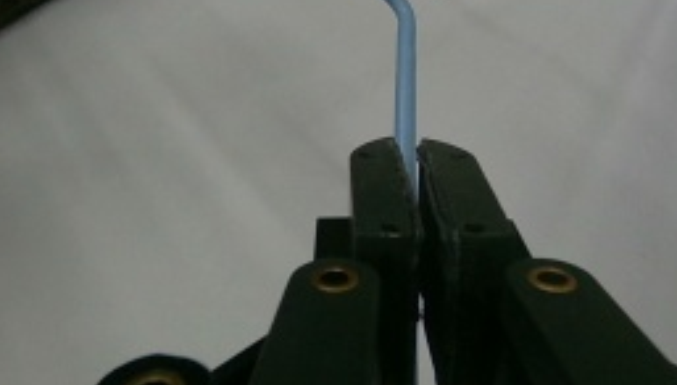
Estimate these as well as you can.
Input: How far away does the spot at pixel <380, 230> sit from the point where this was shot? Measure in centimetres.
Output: 7.9 cm
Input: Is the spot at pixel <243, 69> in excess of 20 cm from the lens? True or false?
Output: true
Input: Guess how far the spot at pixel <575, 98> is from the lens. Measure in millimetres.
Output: 218 mm
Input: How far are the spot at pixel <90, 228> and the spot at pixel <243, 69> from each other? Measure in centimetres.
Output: 9.6 cm
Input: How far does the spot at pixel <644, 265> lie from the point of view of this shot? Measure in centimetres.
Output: 18.2 cm
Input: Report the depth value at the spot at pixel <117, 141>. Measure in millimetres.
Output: 262 mm
